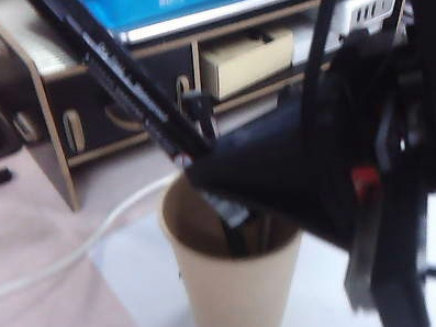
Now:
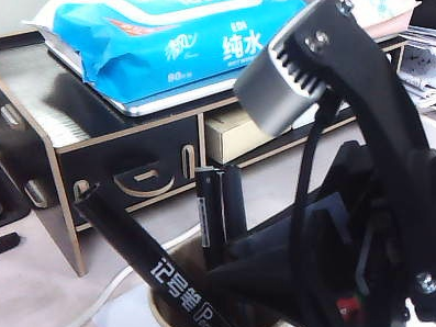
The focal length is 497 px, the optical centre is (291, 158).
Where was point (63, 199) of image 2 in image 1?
[52, 129]
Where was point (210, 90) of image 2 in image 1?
[204, 16]
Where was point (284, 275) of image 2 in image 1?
moved
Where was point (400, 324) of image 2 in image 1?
moved
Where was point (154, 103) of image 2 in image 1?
[145, 29]
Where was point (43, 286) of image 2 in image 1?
[37, 221]
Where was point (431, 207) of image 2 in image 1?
moved
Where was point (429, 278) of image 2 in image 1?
moved
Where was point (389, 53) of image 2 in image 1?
out of view
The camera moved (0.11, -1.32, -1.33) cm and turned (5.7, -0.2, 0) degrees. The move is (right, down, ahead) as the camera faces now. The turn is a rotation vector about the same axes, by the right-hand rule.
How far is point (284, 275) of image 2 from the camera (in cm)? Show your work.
In image 1: it moved, so can't triangulate
Estimated depth ≈ 20.3 cm
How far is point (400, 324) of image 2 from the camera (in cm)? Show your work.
In image 1: it moved, so can't triangulate
Estimated depth ≈ 16.8 cm
